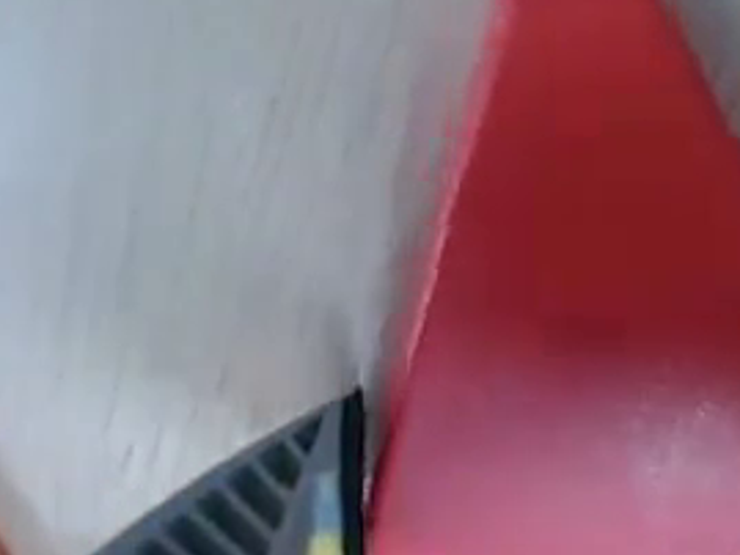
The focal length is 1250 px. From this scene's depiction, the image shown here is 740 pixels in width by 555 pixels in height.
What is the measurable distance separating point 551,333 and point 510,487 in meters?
0.017

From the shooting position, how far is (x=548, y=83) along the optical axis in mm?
104

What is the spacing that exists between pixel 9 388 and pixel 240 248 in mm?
29

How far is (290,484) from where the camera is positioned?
115mm

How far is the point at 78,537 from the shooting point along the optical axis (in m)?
0.135

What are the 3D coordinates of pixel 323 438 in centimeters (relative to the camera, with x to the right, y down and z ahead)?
(-0.4, 1.5, 11.6)

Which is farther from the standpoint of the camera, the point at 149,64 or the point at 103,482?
the point at 103,482

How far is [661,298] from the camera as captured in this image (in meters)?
0.110

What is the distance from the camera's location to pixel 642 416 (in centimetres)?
11.5

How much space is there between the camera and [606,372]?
113 millimetres

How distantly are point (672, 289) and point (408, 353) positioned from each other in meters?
0.025

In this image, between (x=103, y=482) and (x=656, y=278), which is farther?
(x=103, y=482)

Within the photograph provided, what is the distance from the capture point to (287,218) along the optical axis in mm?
117

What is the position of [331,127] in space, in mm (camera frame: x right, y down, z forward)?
(-3, -14, 113)

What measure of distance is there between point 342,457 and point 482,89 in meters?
0.036

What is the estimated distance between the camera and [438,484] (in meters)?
0.121

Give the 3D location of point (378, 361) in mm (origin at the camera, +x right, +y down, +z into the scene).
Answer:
(1, 8, 122)

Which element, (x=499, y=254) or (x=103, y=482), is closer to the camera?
(x=499, y=254)

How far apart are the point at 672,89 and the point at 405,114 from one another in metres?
0.023

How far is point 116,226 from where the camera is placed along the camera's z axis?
11.9 centimetres

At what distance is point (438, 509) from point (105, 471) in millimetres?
35
